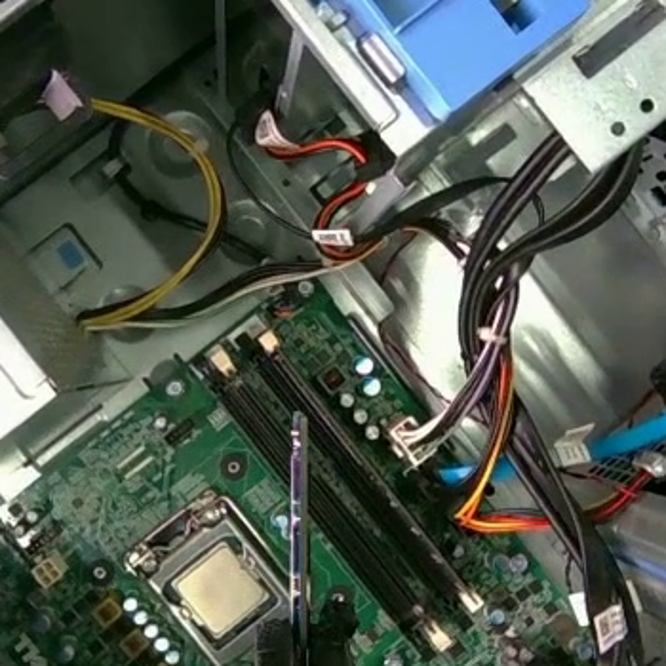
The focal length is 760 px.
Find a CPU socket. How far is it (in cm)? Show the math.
Location: (206, 560)
Edge pixels: (173, 615), (259, 538)
Apparent size = sqrt((259 - 173)^2 + (615 - 538)^2) = 115 px
True size: about 5.0 cm
Depth = focal length * true size / apparent size = 760 * 5.0 / 115 = 33.0 cm
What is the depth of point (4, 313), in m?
0.201
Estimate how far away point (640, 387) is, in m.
0.362
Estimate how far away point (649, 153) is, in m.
0.331
